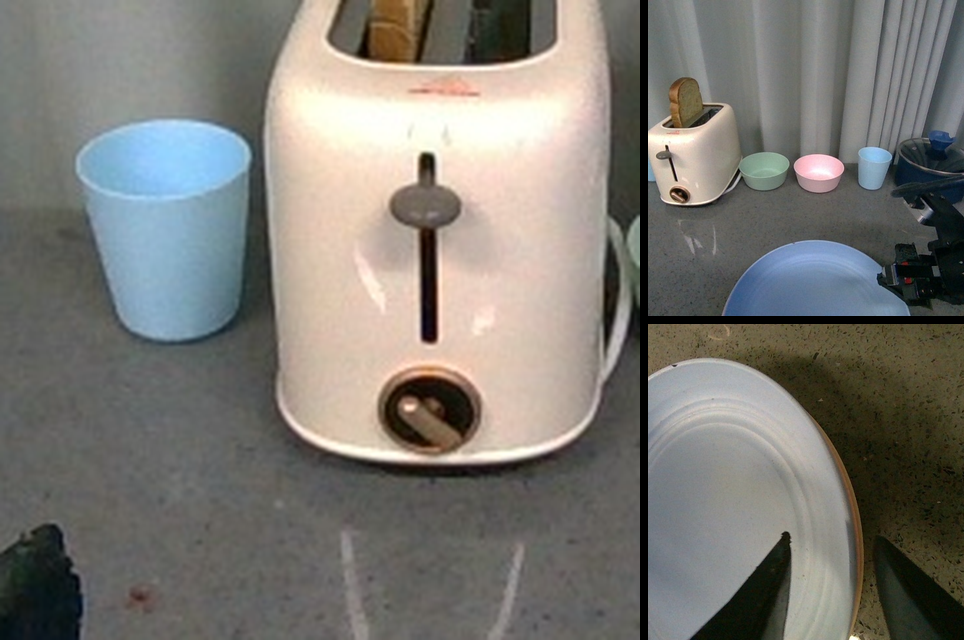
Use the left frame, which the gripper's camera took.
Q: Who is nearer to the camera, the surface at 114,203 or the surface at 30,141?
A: The surface at 114,203
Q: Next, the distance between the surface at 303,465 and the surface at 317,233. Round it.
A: 5 in
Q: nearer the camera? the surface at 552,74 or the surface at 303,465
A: The surface at 552,74
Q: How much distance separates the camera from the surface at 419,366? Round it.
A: 20 in
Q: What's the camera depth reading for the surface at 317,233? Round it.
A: 19 in
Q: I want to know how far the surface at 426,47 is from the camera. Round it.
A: 20 in
